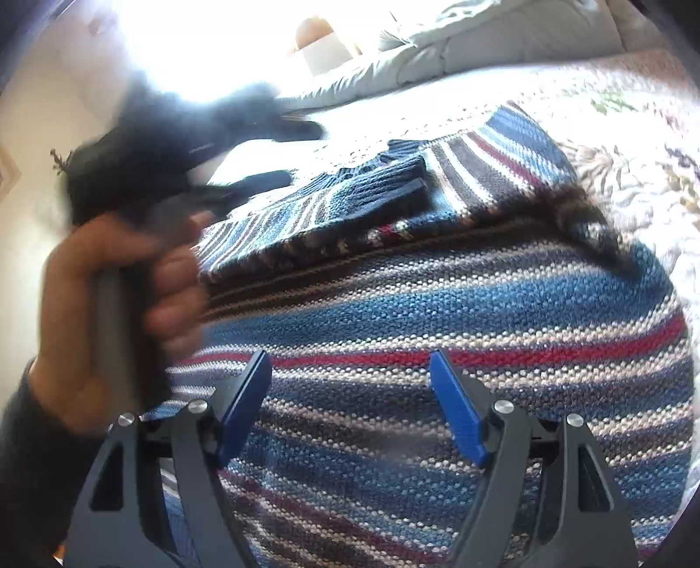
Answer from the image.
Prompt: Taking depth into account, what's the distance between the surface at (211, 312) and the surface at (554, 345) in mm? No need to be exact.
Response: 329

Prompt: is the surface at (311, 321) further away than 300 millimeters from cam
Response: no

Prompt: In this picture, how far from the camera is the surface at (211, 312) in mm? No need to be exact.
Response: 294

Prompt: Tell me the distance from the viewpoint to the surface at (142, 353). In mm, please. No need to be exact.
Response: 90

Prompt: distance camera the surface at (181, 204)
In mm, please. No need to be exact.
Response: 118

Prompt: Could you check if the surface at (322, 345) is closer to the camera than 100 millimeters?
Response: no

